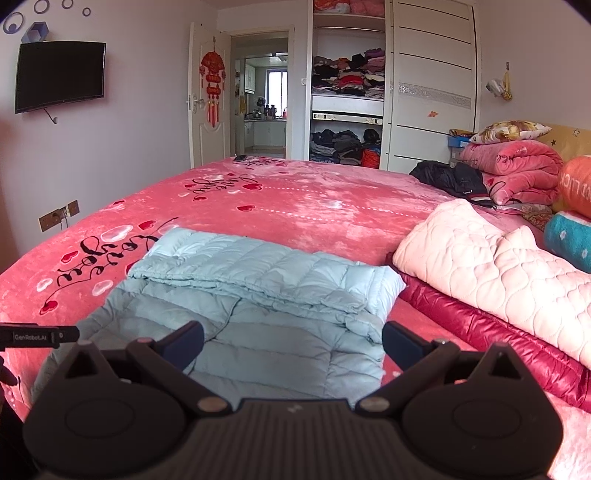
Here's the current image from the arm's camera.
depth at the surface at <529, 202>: 0.91 m
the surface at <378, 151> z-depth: 2.34 m
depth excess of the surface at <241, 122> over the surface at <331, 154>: 0.80 m
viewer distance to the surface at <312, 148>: 2.54 m
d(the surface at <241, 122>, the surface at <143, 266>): 3.48 m
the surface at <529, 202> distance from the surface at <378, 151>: 1.65 m
